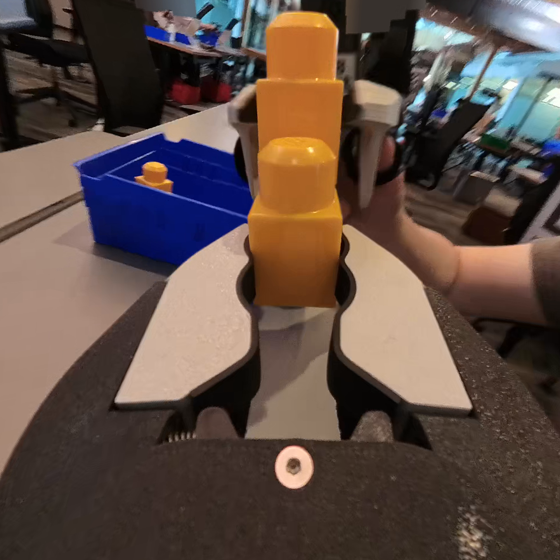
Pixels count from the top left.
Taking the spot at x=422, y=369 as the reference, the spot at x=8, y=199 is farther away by 35.9 centimetres.
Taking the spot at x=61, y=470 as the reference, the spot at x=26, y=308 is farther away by 25.1 centimetres.
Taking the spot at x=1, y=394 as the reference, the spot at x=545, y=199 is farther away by 40.3 centimetres.
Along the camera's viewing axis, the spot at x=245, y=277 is 9.9 centimetres out.
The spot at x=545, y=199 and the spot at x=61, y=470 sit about 89.8 centimetres from each other.
